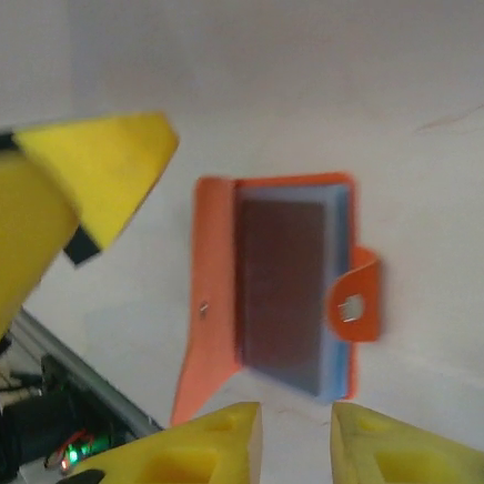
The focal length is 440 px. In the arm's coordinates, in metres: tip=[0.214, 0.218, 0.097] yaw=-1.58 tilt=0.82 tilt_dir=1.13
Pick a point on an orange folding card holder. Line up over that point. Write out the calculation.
Orange folding card holder: pixel (214, 358)
Where the gripper would land: (465, 333)
Error right in the image ≈ -0.115 m
Error up in the image ≈ -0.032 m
Image right, in the arm's axes = (cos(yaw), sin(yaw)) = (cos(-1.58), sin(-1.58)) = (-0.009, -1.000)
Image up, in the arm's axes = (-sin(yaw), cos(yaw)) = (1.000, -0.009)
Move = error right × image right + error up × image up = -0.115 × (-0.009, -1.000) + (-0.032) × (1.000, -0.009) = (-0.031, 0.115) m
Goal = tip + move = (0.214, 0.218) + (-0.031, 0.115) = (0.183, 0.333) m
Length of the move = √((-0.031)² + 0.115²) = 0.119 m
Lined up already (within 0.02 m)? 0.119 ≥ 0.02, so no
